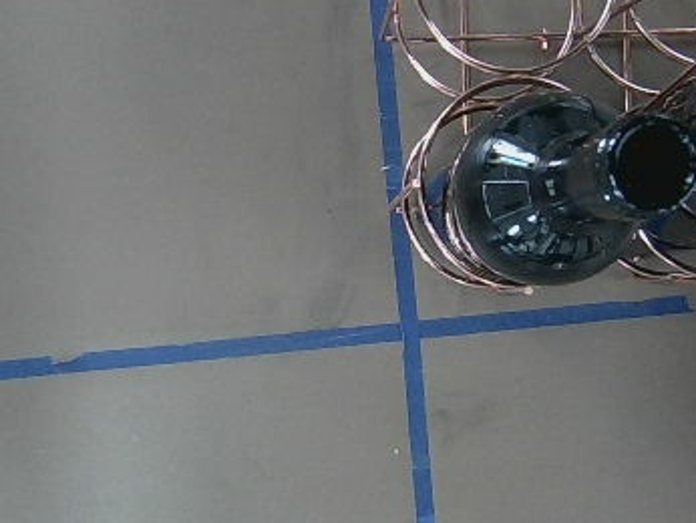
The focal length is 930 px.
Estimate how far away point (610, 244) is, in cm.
33.1
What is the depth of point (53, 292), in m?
0.488
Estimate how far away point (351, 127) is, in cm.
49.3
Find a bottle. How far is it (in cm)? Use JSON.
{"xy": [558, 180], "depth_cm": 29.5}
